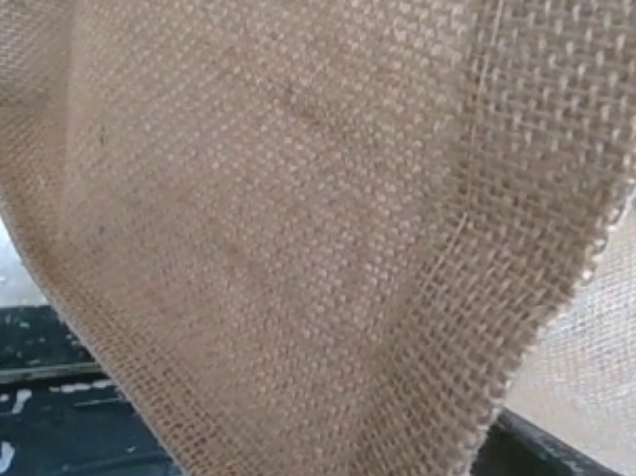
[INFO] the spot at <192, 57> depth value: 173 mm.
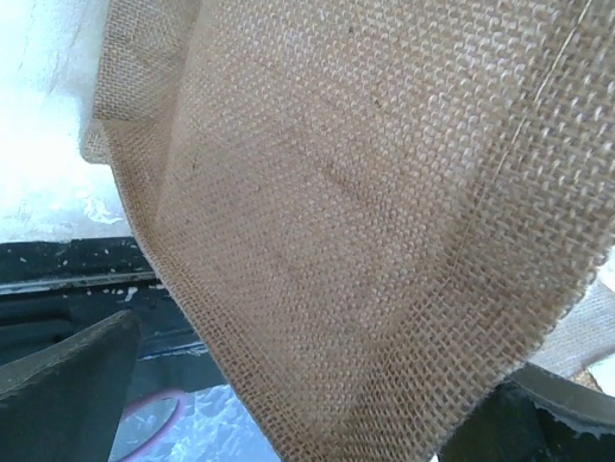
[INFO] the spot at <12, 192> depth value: 250 mm.
